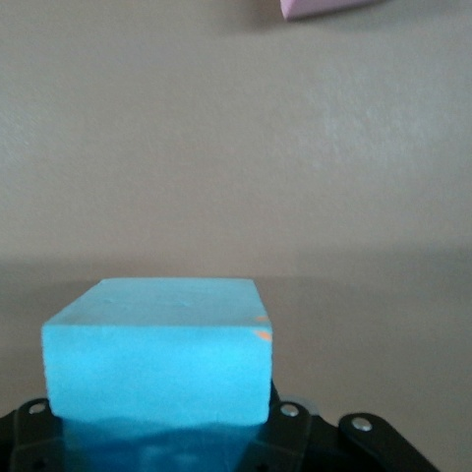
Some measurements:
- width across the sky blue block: 56 mm
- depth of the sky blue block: 93 mm
